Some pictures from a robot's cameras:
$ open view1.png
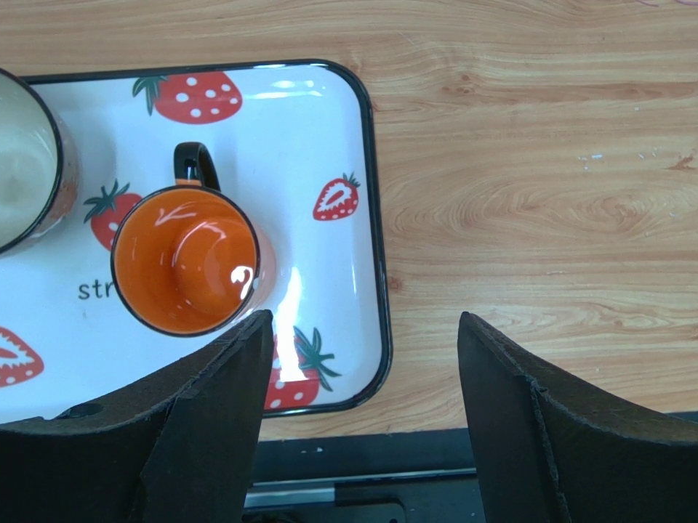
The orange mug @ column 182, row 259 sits 35.9cm from the camera.
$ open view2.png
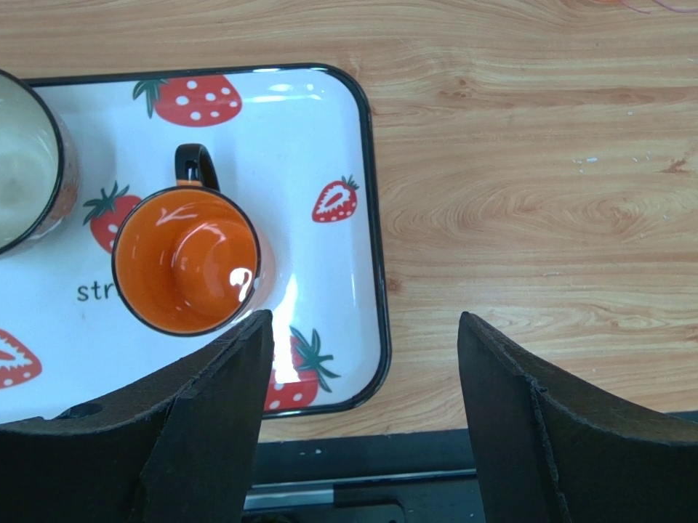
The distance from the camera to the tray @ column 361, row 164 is 37.1cm.
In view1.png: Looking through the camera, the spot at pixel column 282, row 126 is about 37.2cm away.
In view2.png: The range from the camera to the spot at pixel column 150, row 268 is 32.2cm.
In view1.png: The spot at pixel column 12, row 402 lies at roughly 35.9cm from the camera.
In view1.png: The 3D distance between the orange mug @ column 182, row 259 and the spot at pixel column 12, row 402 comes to 16.6cm.
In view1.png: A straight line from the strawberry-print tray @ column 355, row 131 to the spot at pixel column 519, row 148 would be 13.4cm long.
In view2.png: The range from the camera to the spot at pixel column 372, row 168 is 36.8cm.
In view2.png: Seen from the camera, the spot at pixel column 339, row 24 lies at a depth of 38.8cm.
